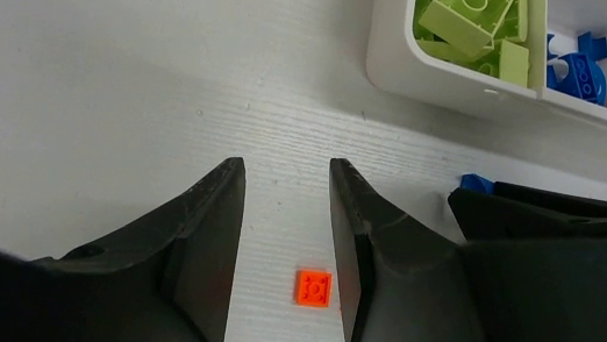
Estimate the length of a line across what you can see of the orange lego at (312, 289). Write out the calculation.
Actual size ≈ 1.9 cm
Endpoints: (310, 307), (315, 268)
Size in the image = √((315 − 310)² + (307 − 268)²) = 39 px
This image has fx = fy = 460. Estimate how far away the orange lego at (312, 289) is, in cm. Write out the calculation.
Distance = focal length × actual size ÷ size in the image = 460 × 1.9 ÷ 39 = 22.4 cm
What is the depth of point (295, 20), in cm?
25.3
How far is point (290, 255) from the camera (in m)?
0.224
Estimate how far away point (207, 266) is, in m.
0.096
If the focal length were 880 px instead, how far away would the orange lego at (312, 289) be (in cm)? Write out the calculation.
Distance = focal length × actual size ÷ size in the image = 880 × 1.9 ÷ 39 = 42.9 cm
